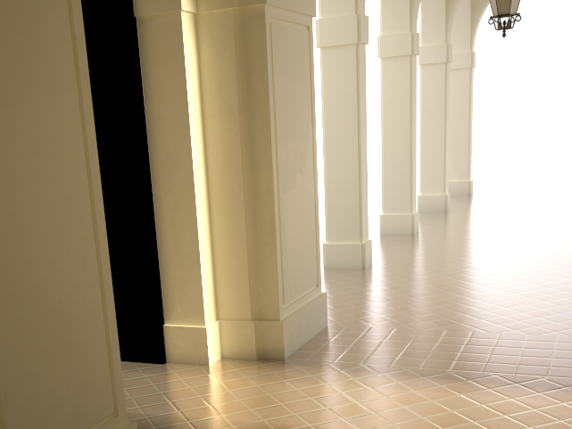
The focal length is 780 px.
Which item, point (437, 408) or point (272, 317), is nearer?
point (437, 408)

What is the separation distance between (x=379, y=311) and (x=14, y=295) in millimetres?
6576

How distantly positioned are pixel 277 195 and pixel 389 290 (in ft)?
12.8

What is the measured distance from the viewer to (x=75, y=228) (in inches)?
198

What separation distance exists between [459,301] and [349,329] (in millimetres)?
1975

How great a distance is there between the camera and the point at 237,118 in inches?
322

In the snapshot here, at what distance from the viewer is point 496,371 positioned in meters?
7.67

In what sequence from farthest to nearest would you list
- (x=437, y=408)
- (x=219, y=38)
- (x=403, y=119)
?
(x=403, y=119) → (x=219, y=38) → (x=437, y=408)

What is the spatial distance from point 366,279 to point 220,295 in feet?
14.6

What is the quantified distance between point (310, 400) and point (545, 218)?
41.0 feet

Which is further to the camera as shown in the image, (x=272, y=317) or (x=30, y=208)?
(x=272, y=317)

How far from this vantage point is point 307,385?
7.48 metres

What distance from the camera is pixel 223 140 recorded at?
8253mm

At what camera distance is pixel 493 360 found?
26.3 ft

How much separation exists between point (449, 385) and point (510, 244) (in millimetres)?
8180

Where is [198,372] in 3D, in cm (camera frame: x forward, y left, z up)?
(806, 91, -164)

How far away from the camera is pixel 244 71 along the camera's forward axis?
819 centimetres

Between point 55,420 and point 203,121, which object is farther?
point 203,121

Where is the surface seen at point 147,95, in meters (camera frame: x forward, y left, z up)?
(8.16, 1.41, 1.18)

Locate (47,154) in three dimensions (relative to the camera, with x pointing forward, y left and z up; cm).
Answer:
(480, 145, 36)

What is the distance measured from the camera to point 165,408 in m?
6.98

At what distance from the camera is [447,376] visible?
7569mm

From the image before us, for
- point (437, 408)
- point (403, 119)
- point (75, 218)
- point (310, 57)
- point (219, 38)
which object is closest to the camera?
point (75, 218)
